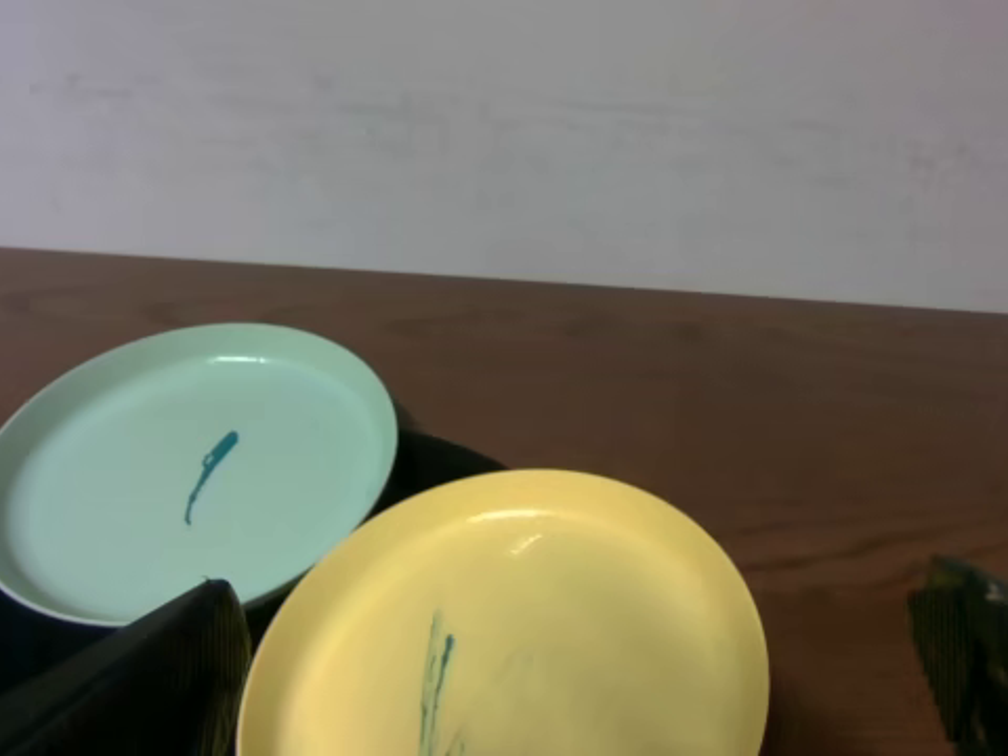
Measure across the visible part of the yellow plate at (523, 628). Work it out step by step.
Real size: about 17.9 cm
Opposite edges: (280, 612), (757, 612)
Apparent size = 757 - 280 = 477 px
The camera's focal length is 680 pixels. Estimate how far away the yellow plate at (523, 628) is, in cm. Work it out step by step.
Distance from the camera = focal length * real size / apparent size = 680 * 17.9 / 477 = 25.5 cm
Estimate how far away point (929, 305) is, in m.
0.62
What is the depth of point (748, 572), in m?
0.33
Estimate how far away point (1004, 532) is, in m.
0.36
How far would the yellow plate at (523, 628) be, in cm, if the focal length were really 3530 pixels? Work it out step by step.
Distance from the camera = focal length * real size / apparent size = 3530 * 17.9 / 477 = 132.5 cm
